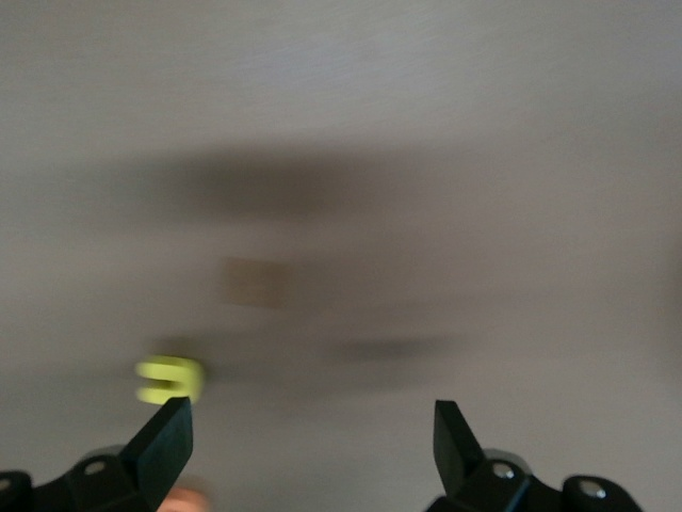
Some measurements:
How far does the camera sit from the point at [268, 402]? About 8.4 inches.
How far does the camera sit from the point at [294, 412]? About 8.5 inches.
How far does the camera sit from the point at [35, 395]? About 8.2 inches.
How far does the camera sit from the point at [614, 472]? About 9.4 inches.
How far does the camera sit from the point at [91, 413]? About 8.3 inches.
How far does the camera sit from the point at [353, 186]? About 7.1 inches.
